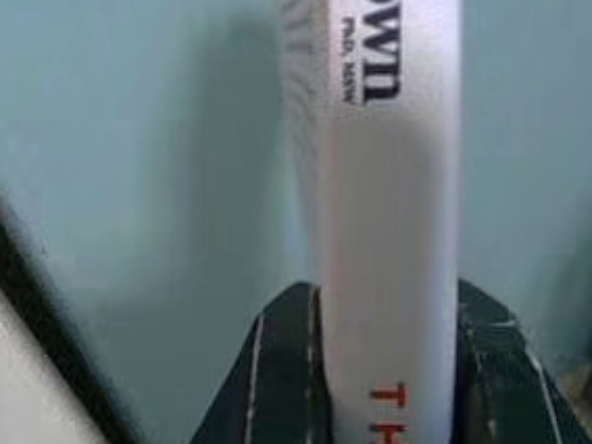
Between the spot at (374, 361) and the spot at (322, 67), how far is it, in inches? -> roughly 1.0 inches
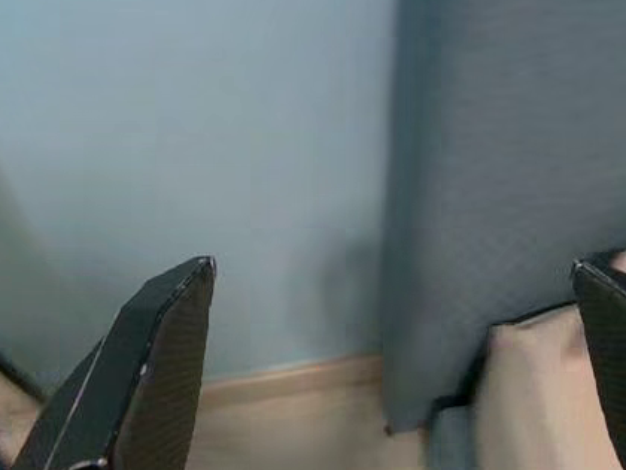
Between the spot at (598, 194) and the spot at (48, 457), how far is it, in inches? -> roughly 12.9 inches
